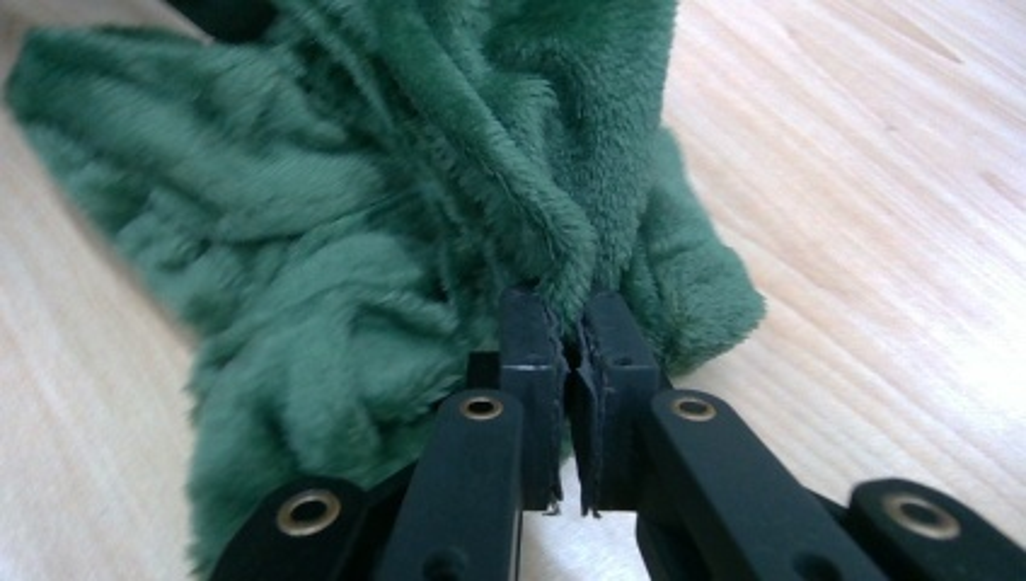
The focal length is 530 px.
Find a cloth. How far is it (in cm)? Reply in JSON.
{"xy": [388, 206], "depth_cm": 12.2}
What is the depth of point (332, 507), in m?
0.06
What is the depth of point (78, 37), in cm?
10.5
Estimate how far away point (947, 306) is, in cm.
16.1
